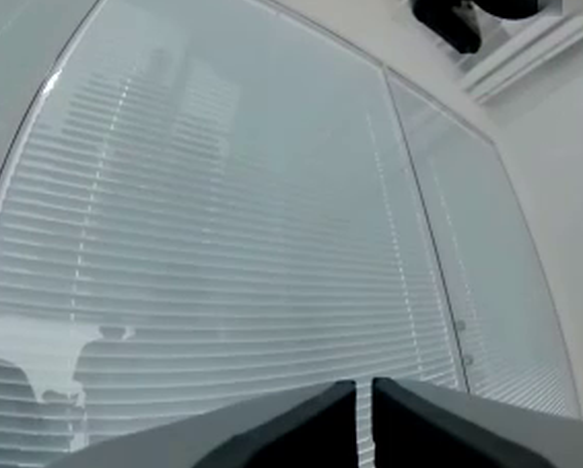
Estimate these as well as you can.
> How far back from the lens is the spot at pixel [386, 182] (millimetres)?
Relative to the camera, the spot at pixel [386, 182] sits at a depth of 968 mm.
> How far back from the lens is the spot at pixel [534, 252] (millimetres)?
Relative to the camera, the spot at pixel [534, 252] sits at a depth of 1449 mm.
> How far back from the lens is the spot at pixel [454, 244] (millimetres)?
Relative to the camera, the spot at pixel [454, 244] sits at a depth of 1025 mm.
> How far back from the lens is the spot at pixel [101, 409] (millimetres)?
Relative to the camera, the spot at pixel [101, 409] sits at a depth of 407 mm.
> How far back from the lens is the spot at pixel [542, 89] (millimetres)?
Relative to the camera, the spot at pixel [542, 89] sits at a depth of 1683 mm.
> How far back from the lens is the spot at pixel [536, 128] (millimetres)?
Relative to the camera, the spot at pixel [536, 128] sits at a depth of 1688 mm.
